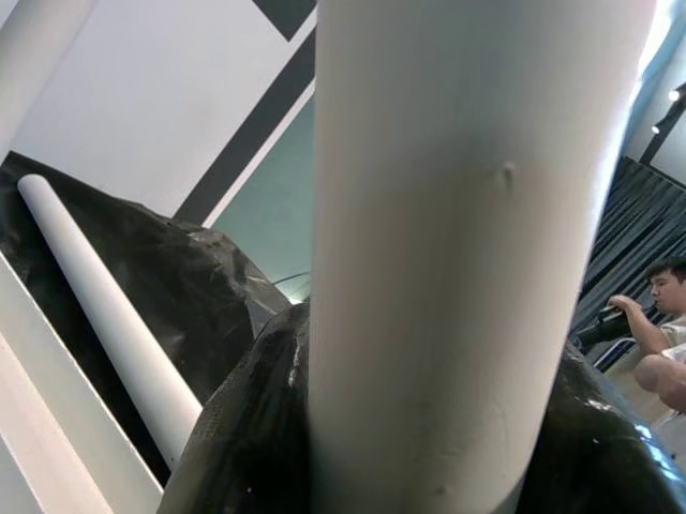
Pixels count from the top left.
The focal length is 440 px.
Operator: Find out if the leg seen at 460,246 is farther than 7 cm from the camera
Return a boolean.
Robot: false
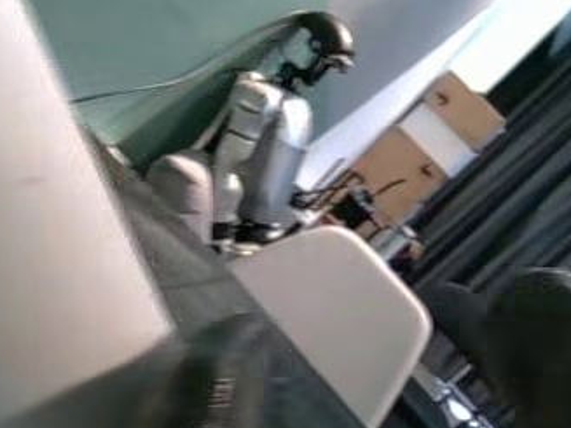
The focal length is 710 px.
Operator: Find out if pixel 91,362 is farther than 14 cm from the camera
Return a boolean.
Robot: false
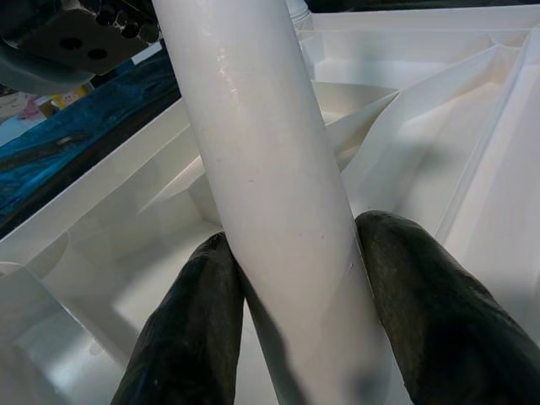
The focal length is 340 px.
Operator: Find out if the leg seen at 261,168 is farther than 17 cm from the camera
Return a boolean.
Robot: false
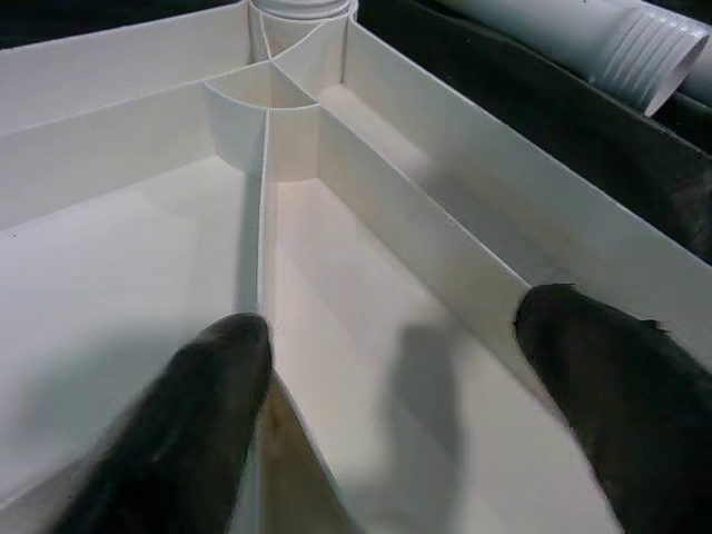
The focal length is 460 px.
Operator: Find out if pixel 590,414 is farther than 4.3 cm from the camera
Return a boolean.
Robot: true
